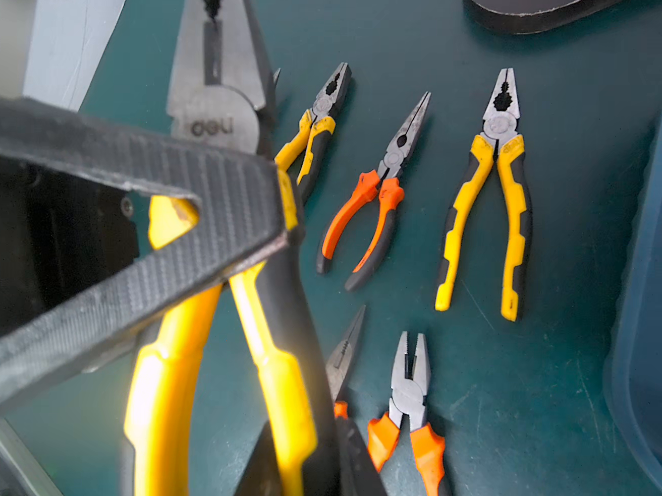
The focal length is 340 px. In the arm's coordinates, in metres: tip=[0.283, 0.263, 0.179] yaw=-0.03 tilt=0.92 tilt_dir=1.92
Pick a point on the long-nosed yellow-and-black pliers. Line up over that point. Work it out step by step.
Long-nosed yellow-and-black pliers: at (498, 143)
Going straight down, the gripper lands at: (410, 418)
Error right in the image ≈ 0.079 m
Error up in the image ≈ 0.169 m
Image right, in the arm's axes = (cos(yaw), sin(yaw)) = (cos(-0.03), sin(-0.03)) = (1.000, -0.030)
Image up, in the arm's axes = (-sin(yaw), cos(yaw)) = (0.030, 1.000)
Move = error right × image right + error up × image up = 0.079 × (1.000, -0.030) + 0.169 × (0.030, 1.000) = (0.084, 0.167) m
Goal = tip + move = (0.283, 0.263) + (0.084, 0.167) = (0.367, 0.430) m
Length of the move = √(0.084² + 0.167²) = 0.187 m
Lined up already (within 0.02 m)? 0.187 ≥ 0.02, so no
